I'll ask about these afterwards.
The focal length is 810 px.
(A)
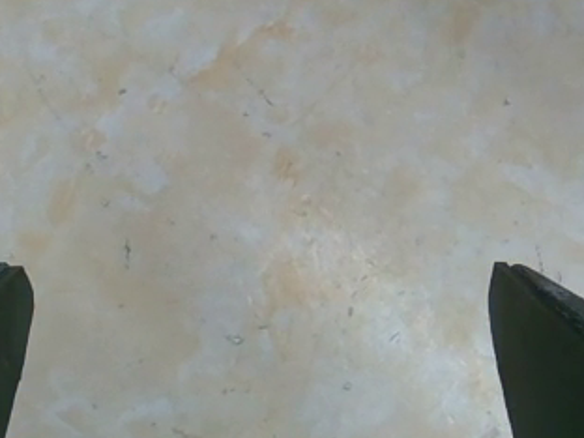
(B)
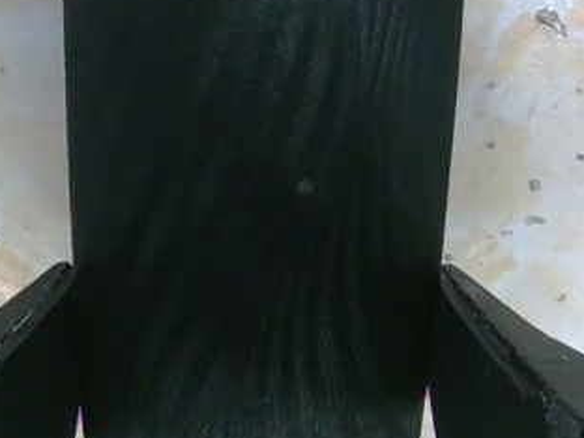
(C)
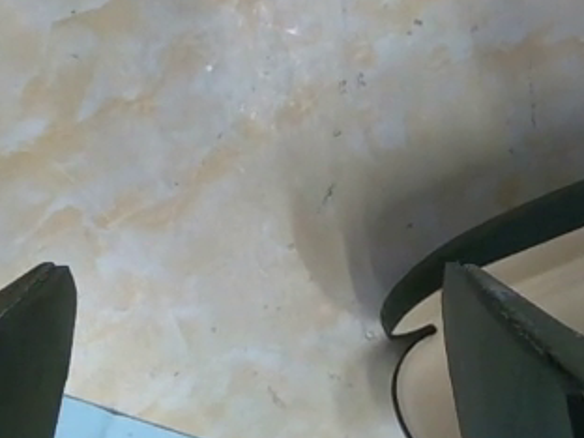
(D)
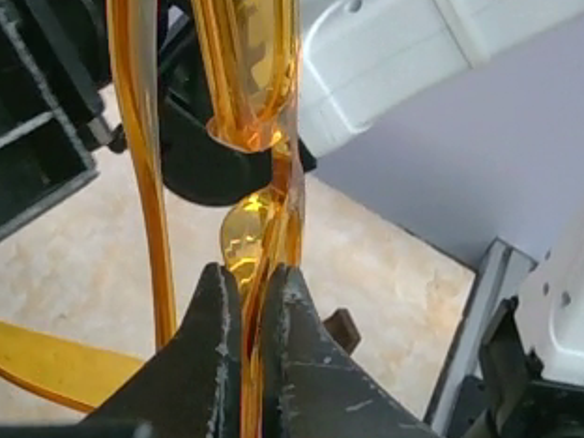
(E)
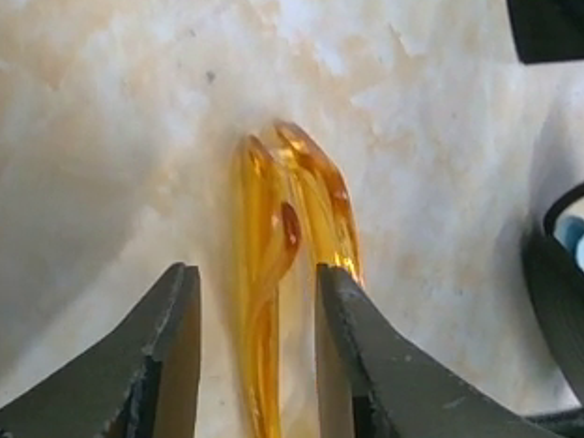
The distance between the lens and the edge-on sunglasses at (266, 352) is 19.6 centimetres.
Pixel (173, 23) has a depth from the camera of 16.0 centimetres.
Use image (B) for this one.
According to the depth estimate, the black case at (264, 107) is 11.5 centimetres from the camera.
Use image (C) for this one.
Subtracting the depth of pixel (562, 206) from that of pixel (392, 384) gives 4.4 centimetres.
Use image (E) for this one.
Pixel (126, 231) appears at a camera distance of 15.9 centimetres.
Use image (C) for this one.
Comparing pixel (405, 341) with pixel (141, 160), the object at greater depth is pixel (405, 341).
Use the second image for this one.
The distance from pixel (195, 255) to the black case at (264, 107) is 2.5 centimetres.
